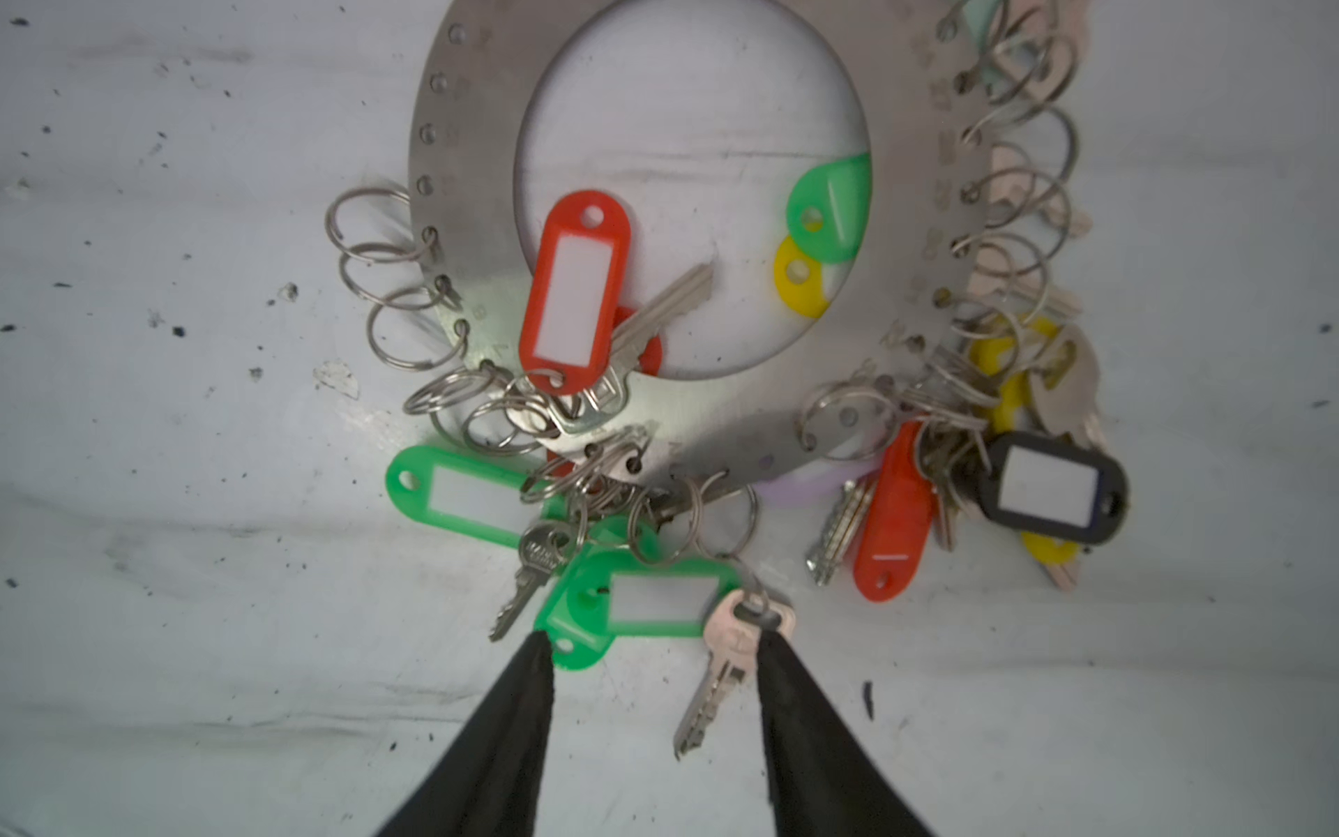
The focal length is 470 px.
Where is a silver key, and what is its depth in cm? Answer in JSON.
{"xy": [732, 637], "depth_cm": 13.0}
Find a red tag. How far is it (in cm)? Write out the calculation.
Position in the image: (588, 231)
Edges: (533, 285), (617, 300)
Size in pixels = √((617 − 533)² + (300 − 285)²) = 85 px
True size ≈ 2.1 cm
Depth = focal length × true size ÷ size in pixels = 470 × 2.1 ÷ 85 = 11.6 cm
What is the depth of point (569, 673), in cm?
13.8
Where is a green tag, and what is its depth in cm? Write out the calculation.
Position in the image: (457, 492)
Edges: (387, 472), (553, 518)
Size in pixels = √((553 − 387)² + (518 − 472)²) = 172 px
True size ≈ 4.6 cm
Depth = focal length × true size ÷ size in pixels = 470 × 4.6 ÷ 172 = 12.6 cm
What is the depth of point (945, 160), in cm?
11.3
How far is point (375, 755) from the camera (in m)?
0.143
